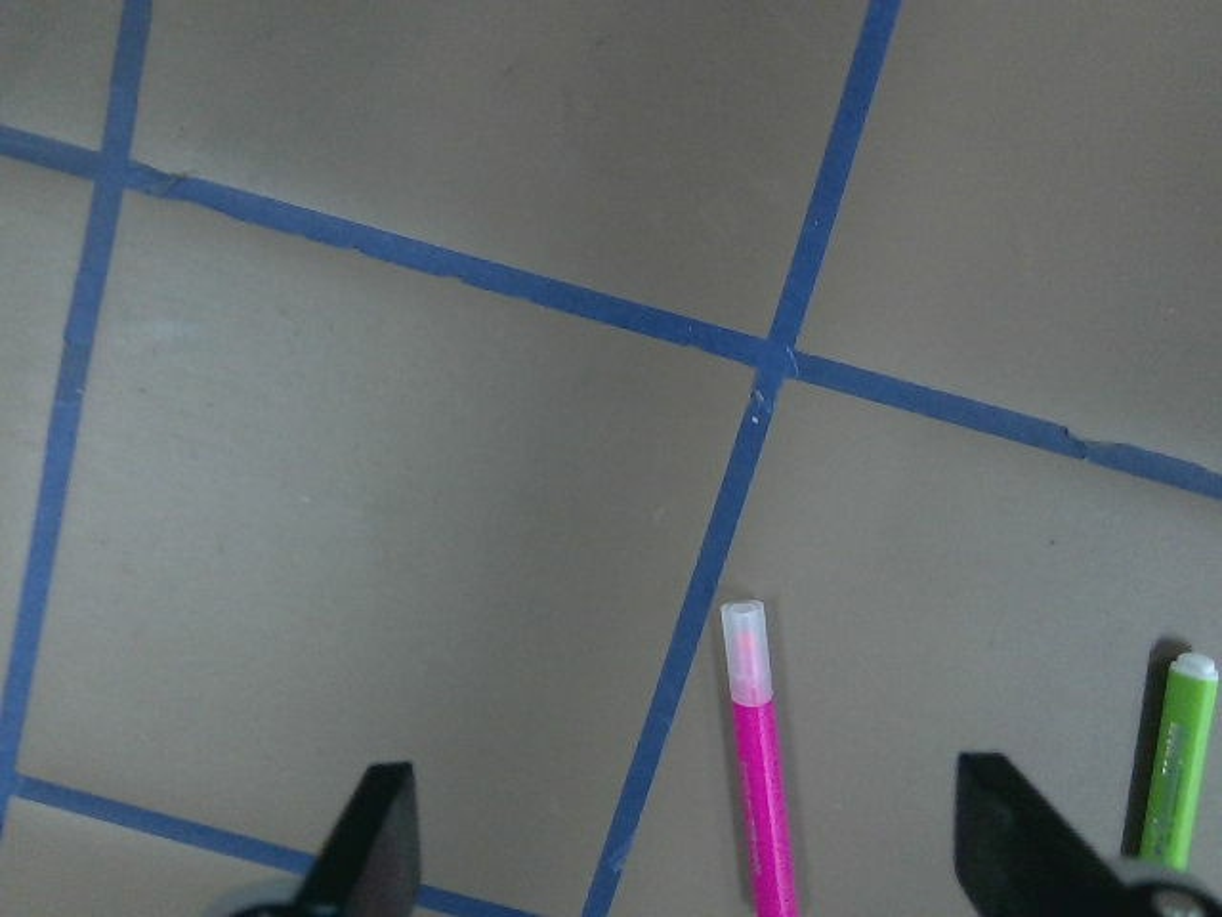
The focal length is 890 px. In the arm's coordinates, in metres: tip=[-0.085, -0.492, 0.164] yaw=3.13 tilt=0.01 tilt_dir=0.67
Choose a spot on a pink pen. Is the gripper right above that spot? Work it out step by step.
Pink pen: at (745, 629)
Spot straight below the gripper: (651, 565)
Error right in the image ~ 0.033 m
Error up in the image ~ -0.022 m
Image right, in the arm's axes = (cos(yaw), sin(yaw)) = (cos(3.13), sin(3.13)) = (-1.000, 0.012)
Image up, in the arm's axes = (-sin(yaw), cos(yaw)) = (-0.012, -1.000)
Move = error right * image right + error up * image up = 0.033 * (-1.000, 0.012) + (-0.022) * (-0.012, -1.000) = (-0.033, 0.022) m
New position = tip + move = (-0.085, -0.492) + (-0.033, 0.022) = (-0.118, -0.470) m
Distance to move = sqrt((-0.033)**2 + 0.022**2) = 0.040 m
Lined up (within 0.02 m)? 0.040 >= 0.02, so no
